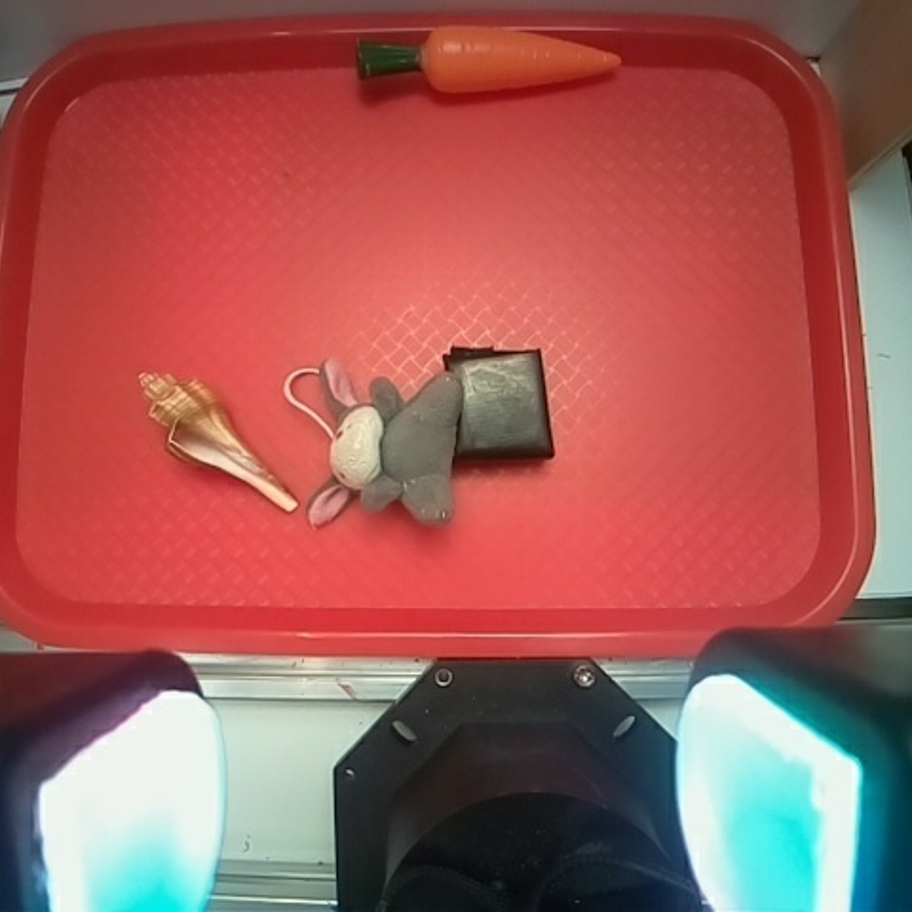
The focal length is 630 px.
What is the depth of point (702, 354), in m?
0.297
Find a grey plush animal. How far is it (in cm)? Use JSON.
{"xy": [392, 449], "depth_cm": 25.3}
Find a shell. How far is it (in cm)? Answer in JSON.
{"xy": [209, 434], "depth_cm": 27.5}
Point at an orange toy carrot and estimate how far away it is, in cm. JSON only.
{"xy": [500, 59], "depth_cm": 29.9}
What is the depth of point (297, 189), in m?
0.307
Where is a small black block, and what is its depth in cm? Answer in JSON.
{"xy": [500, 403], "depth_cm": 27.0}
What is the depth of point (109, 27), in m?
0.305
